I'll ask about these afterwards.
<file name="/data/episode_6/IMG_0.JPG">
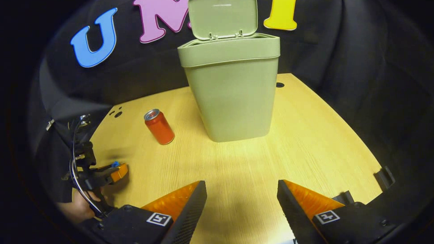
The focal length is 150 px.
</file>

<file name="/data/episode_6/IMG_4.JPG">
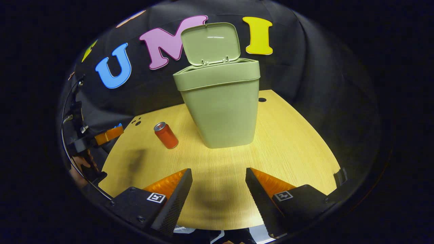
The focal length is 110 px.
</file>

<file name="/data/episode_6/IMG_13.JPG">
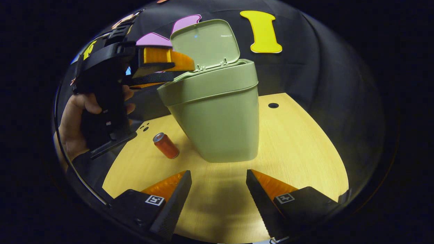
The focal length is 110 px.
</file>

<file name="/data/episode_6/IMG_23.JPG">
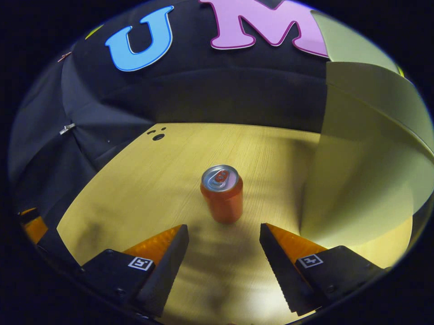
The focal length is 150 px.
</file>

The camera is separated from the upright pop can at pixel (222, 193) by 18.1 centimetres.
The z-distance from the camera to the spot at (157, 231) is 24.7 centimetres.
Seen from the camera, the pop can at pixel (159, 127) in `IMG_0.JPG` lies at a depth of 38.5 centimetres.
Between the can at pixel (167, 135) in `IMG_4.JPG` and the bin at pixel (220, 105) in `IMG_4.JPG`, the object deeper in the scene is the can.
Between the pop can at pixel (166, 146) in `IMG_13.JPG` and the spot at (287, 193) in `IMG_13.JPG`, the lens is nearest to the spot at (287, 193) in `IMG_13.JPG`.
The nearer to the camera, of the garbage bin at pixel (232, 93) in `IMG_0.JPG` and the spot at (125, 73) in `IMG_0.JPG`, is the garbage bin at pixel (232, 93) in `IMG_0.JPG`.
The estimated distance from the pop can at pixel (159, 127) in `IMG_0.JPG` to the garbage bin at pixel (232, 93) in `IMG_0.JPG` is 23.4 centimetres.
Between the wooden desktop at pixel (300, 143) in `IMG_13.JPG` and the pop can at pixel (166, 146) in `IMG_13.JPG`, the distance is 45.1 centimetres.
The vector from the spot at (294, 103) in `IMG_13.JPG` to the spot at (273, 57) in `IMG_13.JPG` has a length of 26.9 centimetres.
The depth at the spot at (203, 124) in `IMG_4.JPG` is 28.5 centimetres.
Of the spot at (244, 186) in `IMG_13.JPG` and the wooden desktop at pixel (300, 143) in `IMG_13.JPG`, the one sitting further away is the wooden desktop at pixel (300, 143) in `IMG_13.JPG`.
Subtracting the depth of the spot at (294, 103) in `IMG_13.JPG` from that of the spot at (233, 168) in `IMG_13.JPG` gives -15.6 centimetres.
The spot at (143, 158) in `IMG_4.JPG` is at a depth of 38.0 centimetres.
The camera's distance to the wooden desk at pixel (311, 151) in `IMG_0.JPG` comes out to 29.8 centimetres.
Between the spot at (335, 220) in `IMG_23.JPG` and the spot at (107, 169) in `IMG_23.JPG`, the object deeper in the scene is the spot at (107, 169) in `IMG_23.JPG`.
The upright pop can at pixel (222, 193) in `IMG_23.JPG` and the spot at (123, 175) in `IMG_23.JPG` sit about 41.0 centimetres from each other.
